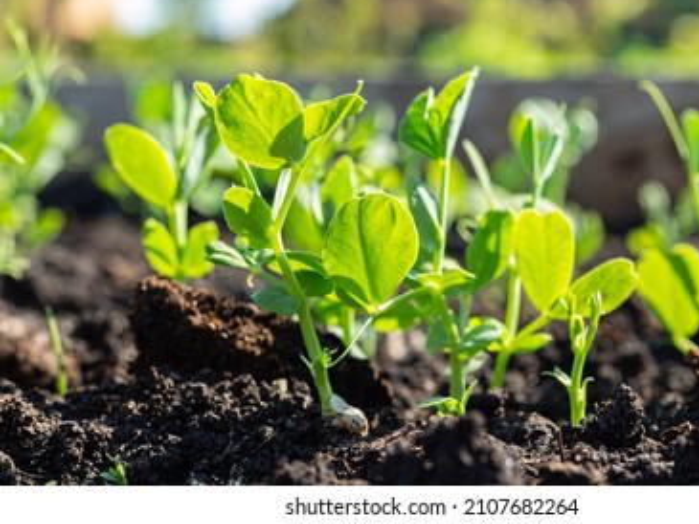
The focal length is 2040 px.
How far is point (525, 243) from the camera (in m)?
0.525
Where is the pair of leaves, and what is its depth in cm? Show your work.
Pixel: (272, 119)
Edge pixels: (202, 102), (359, 111)
Span in the image = √((359 - 202)² + (111 - 102)²) = 157 px
Physical span ≈ 3.7 cm
Depth = focal length × physical span / span in the image = 2040 × 3.7 / 157 = 48.1 cm
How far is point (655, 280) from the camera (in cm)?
60.2
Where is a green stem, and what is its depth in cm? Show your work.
Pixel: (305, 326)
Edge pixels: (274, 230), (332, 412)
Span in the image = √((332 - 274)² + (412 - 230)²) = 191 px
Physical span ≈ 4.8 cm
Depth = focal length × physical span / span in the image = 2040 × 4.8 / 191 = 51.3 cm
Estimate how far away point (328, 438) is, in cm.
50.9
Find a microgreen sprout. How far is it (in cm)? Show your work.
Pixel: (261, 220)
Edge pixels: (249, 75), (368, 427)
Span in the image = √((368 - 249)² + (427 - 75)²) = 372 px
Physical span ≈ 9.0 cm
Depth = focal length × physical span / span in the image = 2040 × 9.0 / 372 = 49.4 cm
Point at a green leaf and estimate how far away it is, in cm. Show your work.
Pixel: (370, 249)
Edge pixels: (359, 303), (382, 194)
Span in the image = √((382 - 359)² + (303 - 194)²) = 111 px
Physical span ≈ 2.7 cm
Depth = focal length × physical span / span in the image = 2040 × 2.7 / 111 = 49.6 cm
